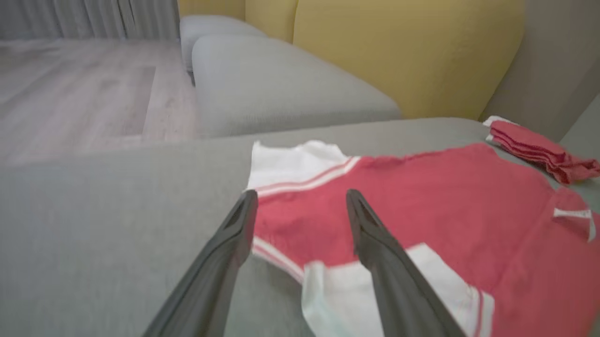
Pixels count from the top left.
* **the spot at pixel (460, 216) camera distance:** 9.5 inches
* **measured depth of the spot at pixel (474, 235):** 8.7 inches
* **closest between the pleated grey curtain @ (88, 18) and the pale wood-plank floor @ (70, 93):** the pale wood-plank floor
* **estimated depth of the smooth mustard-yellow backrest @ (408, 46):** 27.5 inches
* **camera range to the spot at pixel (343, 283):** 6.2 inches
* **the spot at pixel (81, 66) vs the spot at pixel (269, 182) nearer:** the spot at pixel (269, 182)
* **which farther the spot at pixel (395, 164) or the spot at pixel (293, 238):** the spot at pixel (395, 164)
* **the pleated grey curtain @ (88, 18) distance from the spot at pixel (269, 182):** 141.9 inches
